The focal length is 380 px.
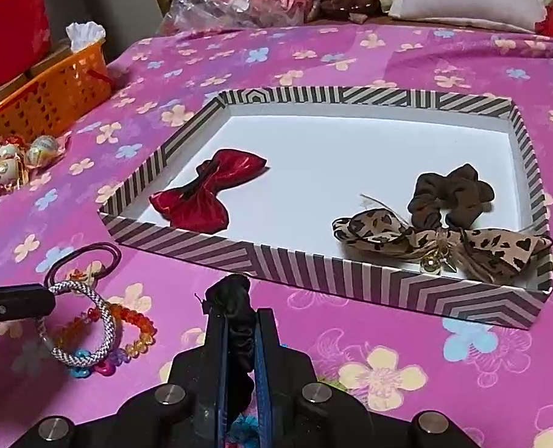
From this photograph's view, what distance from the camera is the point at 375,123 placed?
370 mm

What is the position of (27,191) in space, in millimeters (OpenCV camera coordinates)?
(-348, -47, 444)

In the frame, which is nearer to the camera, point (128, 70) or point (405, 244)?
point (405, 244)

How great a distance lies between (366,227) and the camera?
0.214 m

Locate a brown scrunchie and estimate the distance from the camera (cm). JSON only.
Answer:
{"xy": [451, 195], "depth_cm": 23.4}

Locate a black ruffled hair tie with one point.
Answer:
(238,310)

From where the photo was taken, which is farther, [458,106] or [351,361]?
[458,106]

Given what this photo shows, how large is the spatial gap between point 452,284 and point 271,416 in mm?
141

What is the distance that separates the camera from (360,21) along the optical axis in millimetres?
839

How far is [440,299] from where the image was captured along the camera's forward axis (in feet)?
0.627

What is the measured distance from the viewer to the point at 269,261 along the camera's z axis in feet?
0.757

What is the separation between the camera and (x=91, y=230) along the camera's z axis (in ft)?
1.110

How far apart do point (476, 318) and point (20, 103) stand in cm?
66.1

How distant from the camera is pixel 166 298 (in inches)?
10.12

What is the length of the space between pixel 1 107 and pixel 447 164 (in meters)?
0.604

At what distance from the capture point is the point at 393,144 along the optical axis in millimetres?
337

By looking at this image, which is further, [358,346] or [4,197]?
[4,197]

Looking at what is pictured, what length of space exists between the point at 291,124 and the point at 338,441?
371mm

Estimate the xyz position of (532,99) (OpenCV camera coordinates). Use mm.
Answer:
(320, -151, 366)

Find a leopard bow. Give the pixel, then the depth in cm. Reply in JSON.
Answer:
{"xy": [442, 241], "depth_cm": 22.1}
